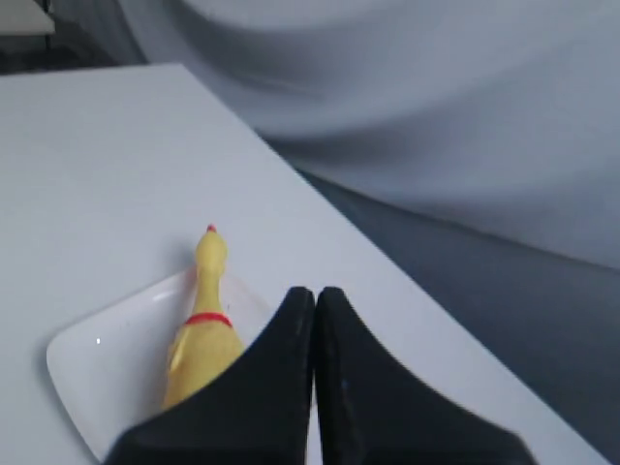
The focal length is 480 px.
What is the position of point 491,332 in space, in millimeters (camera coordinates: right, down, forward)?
(332, 218, 873)

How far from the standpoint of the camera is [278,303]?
0.634 m

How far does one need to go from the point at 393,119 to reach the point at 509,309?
1.271ft

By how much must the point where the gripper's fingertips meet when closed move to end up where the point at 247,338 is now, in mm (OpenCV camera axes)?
(-76, 119, 461)

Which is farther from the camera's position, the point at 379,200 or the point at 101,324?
the point at 379,200

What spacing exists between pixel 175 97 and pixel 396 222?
1.698 feet

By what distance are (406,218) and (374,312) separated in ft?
1.024

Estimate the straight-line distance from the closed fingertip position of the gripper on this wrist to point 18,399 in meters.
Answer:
0.466

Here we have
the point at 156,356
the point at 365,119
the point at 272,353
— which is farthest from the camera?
the point at 365,119

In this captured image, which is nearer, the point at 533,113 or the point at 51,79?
the point at 533,113

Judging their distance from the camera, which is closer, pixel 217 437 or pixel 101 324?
pixel 217 437

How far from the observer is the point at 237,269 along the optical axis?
663 millimetres

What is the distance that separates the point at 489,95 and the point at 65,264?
645 mm

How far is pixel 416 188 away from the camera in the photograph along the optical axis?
0.883 m

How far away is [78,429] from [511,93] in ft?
2.292

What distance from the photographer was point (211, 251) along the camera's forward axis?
57.3 cm

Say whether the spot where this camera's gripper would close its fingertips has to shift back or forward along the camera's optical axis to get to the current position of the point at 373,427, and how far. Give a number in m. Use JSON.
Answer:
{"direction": "back", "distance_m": 0.062}

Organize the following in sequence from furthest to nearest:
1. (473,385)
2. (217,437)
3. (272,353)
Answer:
1. (473,385)
2. (272,353)
3. (217,437)

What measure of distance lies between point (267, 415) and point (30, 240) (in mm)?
649

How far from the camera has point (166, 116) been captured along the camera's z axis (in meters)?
0.920

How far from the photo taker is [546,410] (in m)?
0.626

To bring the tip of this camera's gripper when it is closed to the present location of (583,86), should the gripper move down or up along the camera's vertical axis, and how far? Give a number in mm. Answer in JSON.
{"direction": "up", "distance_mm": 205}

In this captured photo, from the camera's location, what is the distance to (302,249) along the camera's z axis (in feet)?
2.394

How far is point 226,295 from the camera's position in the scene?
621mm

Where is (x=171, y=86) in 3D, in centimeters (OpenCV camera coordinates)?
(-29.0, -26.7, 101.6)

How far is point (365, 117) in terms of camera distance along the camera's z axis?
0.869 meters

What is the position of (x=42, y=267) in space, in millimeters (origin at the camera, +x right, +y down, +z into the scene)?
(-322, 67, 583)
